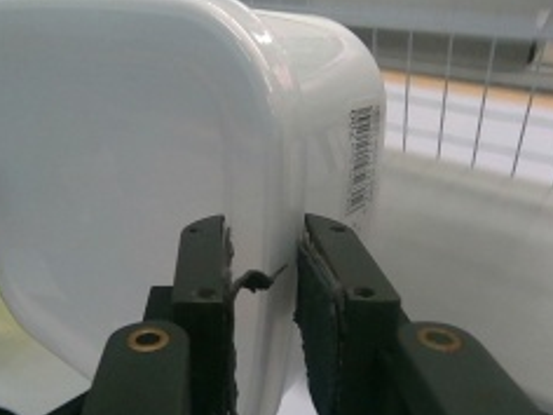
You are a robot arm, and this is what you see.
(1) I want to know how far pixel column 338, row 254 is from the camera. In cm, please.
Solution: Around 8.9 cm.
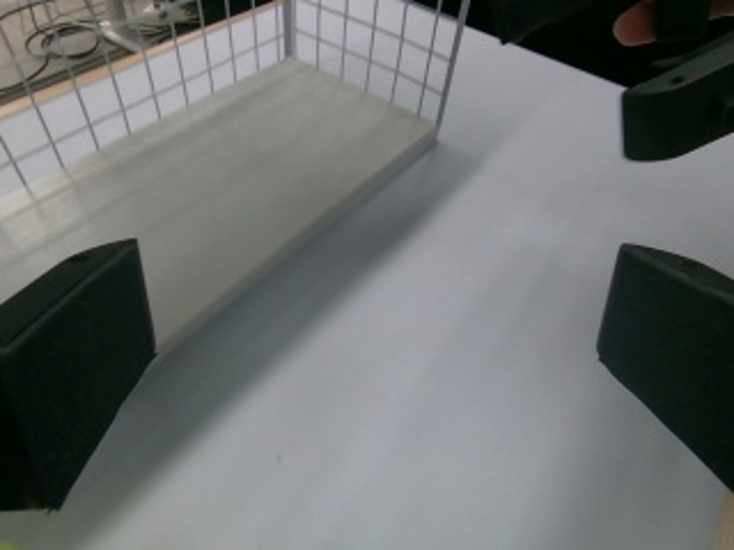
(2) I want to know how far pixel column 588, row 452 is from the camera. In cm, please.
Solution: Around 23.7 cm.
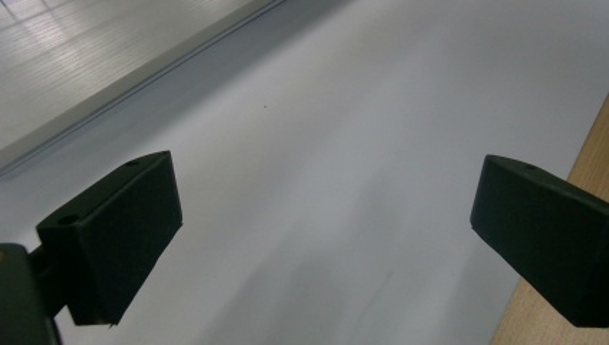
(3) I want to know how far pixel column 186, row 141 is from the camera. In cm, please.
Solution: Around 18.5 cm.
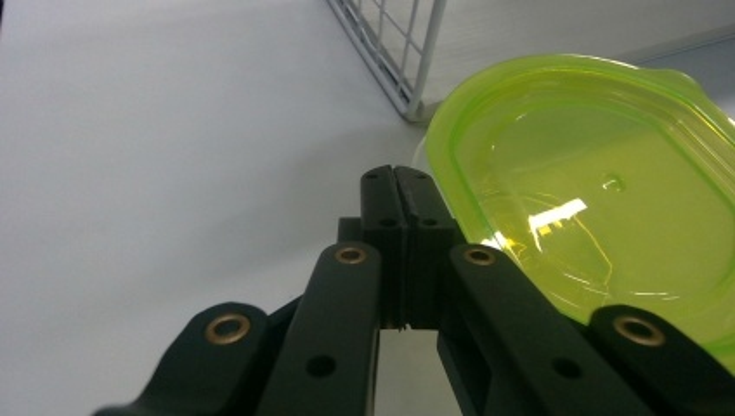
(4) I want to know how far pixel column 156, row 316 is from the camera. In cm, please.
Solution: Around 13.2 cm.
